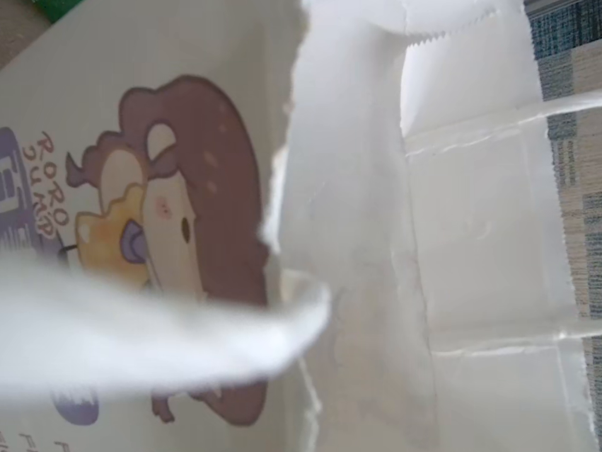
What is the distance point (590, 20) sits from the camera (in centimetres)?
77.6

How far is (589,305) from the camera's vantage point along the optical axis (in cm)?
75.8

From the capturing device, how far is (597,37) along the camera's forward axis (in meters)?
0.769

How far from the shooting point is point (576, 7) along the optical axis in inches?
31.10

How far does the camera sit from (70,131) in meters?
0.110

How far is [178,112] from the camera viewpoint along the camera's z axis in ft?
0.284

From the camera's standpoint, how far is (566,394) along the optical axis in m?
0.203

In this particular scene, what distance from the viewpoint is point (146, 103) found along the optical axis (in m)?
0.091
